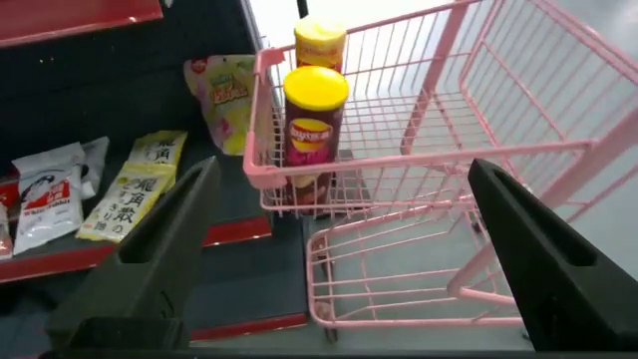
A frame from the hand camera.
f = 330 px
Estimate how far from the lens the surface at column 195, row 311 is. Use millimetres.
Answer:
917 mm
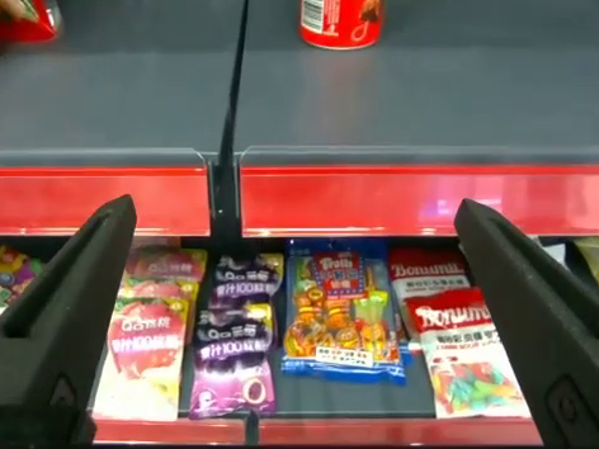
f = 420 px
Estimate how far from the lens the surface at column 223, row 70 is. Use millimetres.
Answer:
307 mm
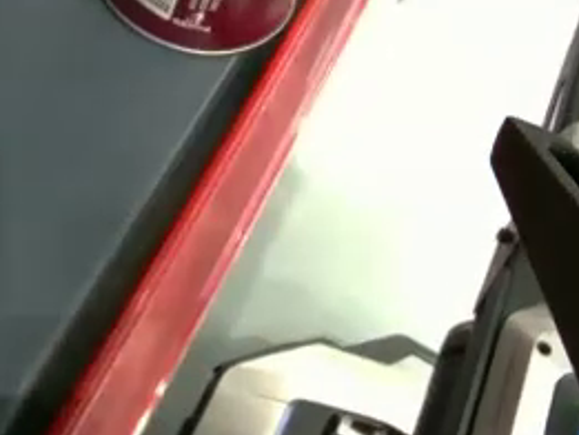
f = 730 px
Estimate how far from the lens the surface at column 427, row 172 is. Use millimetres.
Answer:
1472 mm
